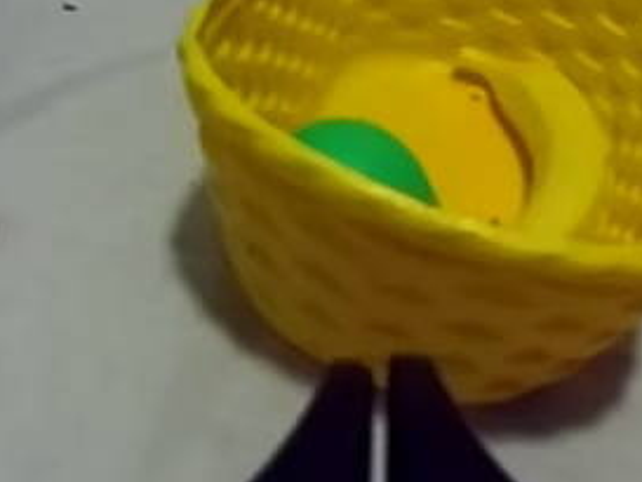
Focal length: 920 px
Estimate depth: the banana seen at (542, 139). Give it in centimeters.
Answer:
38.6 centimeters
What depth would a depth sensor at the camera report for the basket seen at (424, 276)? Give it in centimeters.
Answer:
24.7 centimeters
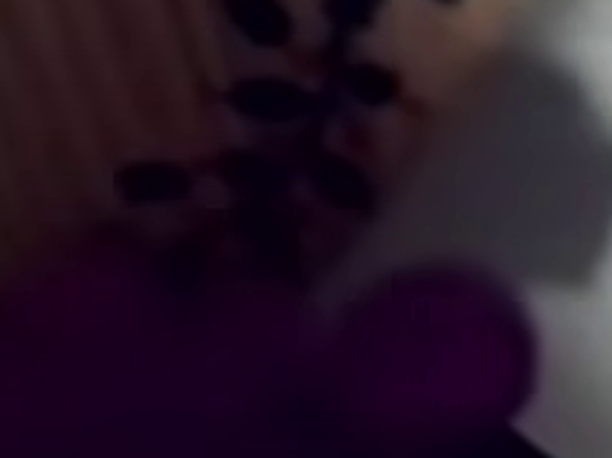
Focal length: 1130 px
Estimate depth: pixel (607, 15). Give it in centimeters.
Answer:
12.1 centimeters
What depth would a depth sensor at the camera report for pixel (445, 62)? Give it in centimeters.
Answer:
11.0 centimeters
